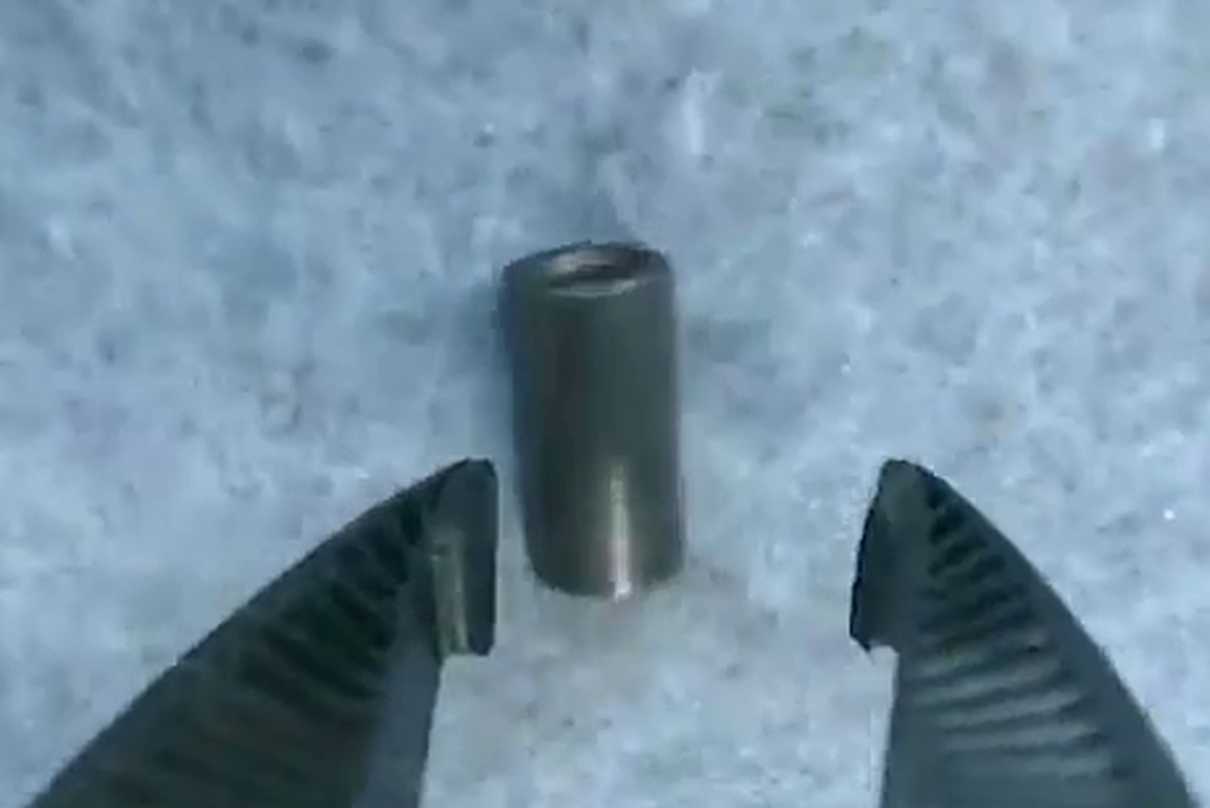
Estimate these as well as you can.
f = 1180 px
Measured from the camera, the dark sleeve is 12.6 cm away.
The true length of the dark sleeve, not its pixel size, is 3.8 cm.
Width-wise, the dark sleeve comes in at 1.8 cm.
